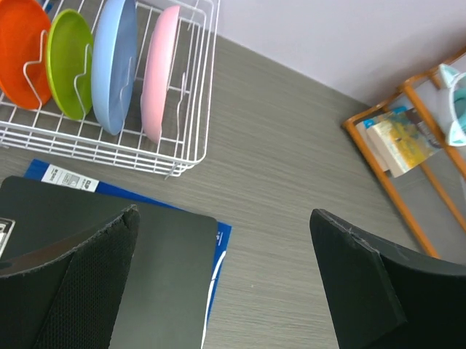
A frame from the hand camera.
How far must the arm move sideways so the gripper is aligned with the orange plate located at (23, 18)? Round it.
28 cm to the left
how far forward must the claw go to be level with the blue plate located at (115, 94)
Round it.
27 cm
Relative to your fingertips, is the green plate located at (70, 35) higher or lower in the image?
higher
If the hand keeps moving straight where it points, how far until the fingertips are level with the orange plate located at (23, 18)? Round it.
33 cm
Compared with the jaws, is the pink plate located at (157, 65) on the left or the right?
left
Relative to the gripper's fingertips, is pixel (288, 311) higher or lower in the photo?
lower
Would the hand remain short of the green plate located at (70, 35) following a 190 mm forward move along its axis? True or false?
true
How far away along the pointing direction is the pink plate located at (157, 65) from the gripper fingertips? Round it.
23 cm
